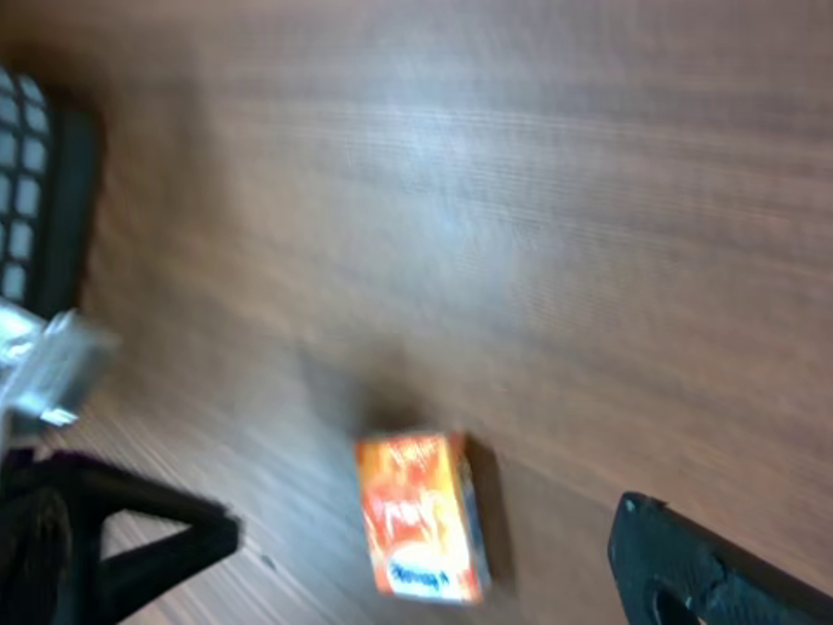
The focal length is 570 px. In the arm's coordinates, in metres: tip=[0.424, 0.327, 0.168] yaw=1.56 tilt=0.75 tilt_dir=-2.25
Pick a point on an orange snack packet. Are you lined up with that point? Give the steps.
Orange snack packet: at (417, 485)
Going straight down, the gripper lands at: (588, 401)
Error right in the image ≈ -0.067 m
Error up in the image ≈ -0.041 m
Image right, in the arm's axes = (cos(yaw), sin(yaw)) = (cos(1.56), sin(1.56)) = (0.011, 1.000)
Image up, in the arm's axes = (-sin(yaw), cos(yaw)) = (-1.000, 0.011)
Move = error right × image right + error up × image up = -0.067 × (0.011, 1.000) + (-0.041) × (-1.000, 0.011) = (0.040, -0.067) m
Goal = tip + move = (0.424, 0.327) + (0.040, -0.067) = (0.464, 0.260) m
Length of the move = √(0.040² + (-0.067)²) = 0.078 m
Lined up (within 0.02 m)? 0.078 ≥ 0.02, so no
